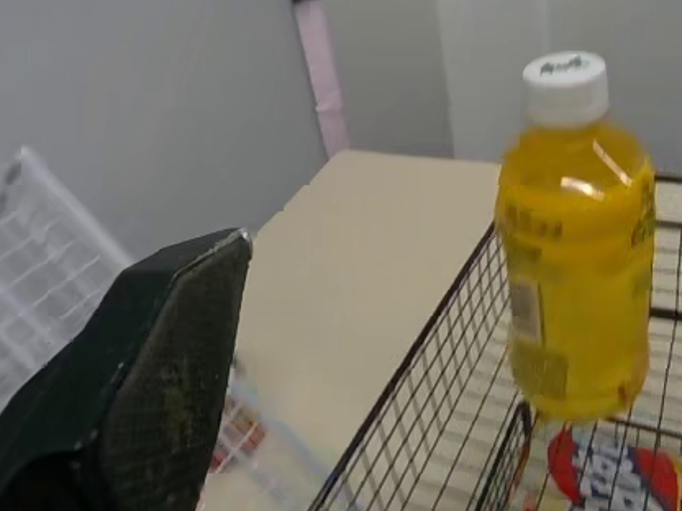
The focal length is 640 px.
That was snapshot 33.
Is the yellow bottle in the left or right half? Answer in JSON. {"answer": "right"}
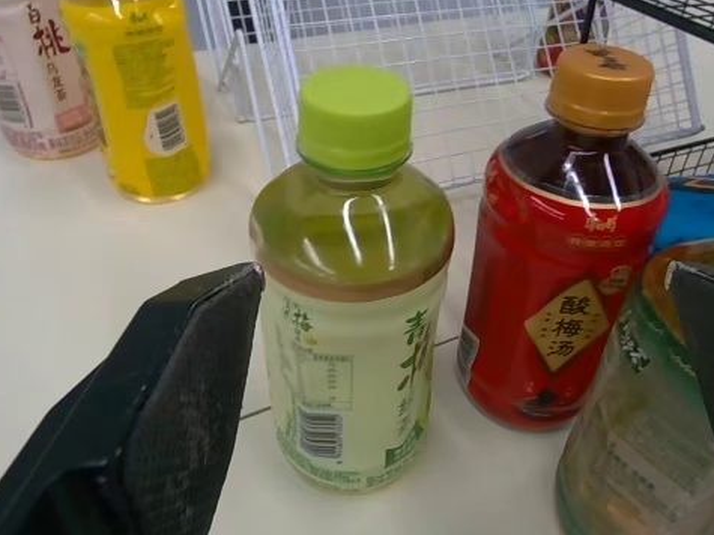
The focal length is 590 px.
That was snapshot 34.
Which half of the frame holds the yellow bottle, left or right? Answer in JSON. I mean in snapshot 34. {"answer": "left"}
